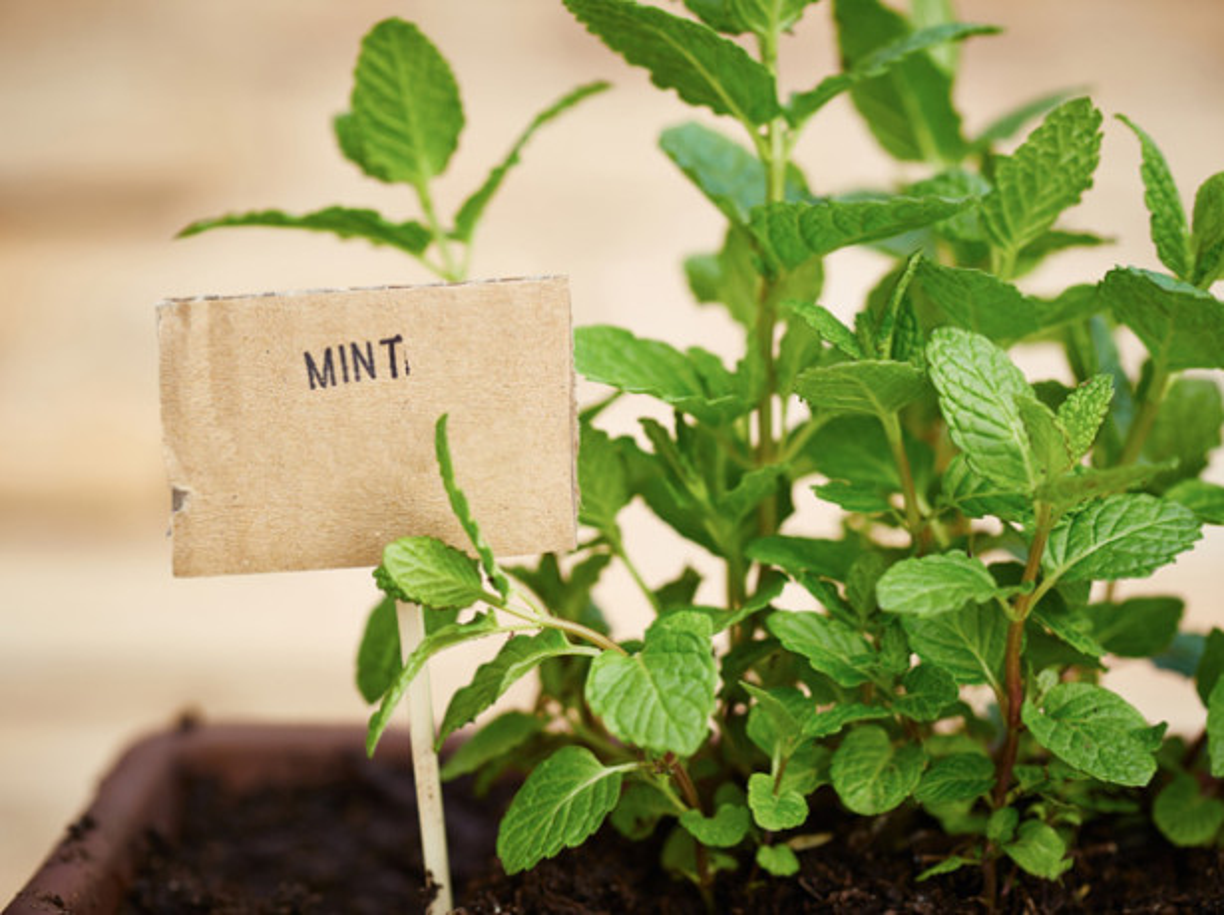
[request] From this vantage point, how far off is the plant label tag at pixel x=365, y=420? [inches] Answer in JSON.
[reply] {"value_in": 14.1}
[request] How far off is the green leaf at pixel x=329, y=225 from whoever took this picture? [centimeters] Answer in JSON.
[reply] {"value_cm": 39.0}
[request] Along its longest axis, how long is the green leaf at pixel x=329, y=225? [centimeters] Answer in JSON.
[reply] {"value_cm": 5.3}
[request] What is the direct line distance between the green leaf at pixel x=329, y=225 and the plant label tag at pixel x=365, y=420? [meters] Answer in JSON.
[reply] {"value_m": 0.054}
